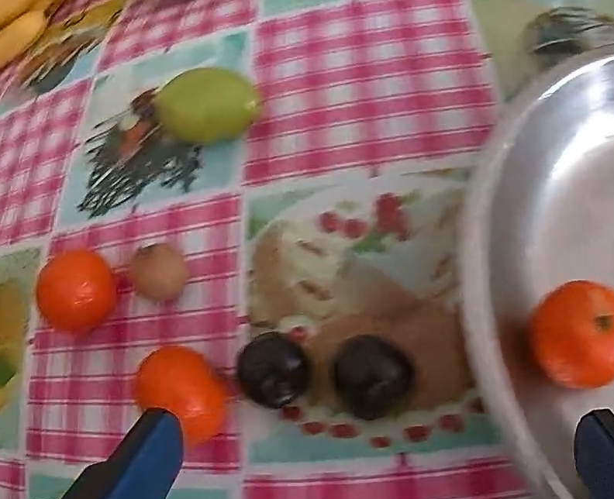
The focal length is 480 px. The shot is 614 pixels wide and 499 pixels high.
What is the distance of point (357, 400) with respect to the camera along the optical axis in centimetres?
15.1

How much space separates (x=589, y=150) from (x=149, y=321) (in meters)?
0.211

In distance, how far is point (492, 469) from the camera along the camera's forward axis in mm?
144

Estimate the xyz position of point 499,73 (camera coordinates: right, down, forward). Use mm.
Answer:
(94, -90, 214)

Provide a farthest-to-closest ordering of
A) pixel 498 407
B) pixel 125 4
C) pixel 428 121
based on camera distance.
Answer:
pixel 125 4
pixel 428 121
pixel 498 407

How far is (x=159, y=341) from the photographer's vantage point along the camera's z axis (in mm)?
202

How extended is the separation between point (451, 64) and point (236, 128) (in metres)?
0.113

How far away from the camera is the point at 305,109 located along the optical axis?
0.235 metres

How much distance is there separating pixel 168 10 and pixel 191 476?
1.016 feet

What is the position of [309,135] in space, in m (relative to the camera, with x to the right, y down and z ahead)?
(0.001, -0.056, 0.227)

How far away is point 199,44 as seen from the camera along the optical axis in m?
0.282

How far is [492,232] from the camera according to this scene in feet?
0.496

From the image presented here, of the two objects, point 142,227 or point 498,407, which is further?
point 142,227

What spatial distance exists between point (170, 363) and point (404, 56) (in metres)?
0.187

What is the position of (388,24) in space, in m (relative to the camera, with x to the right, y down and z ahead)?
(0.042, -0.129, 0.247)

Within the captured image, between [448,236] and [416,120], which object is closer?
[448,236]

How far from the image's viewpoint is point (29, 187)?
0.276m

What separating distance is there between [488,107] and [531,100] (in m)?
0.045

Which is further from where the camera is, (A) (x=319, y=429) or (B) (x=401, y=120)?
(B) (x=401, y=120)

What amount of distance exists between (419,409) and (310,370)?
1.64 inches

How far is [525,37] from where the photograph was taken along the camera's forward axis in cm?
22.0

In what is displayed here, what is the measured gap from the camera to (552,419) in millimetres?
138

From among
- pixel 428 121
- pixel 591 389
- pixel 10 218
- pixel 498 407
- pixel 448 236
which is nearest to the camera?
pixel 498 407
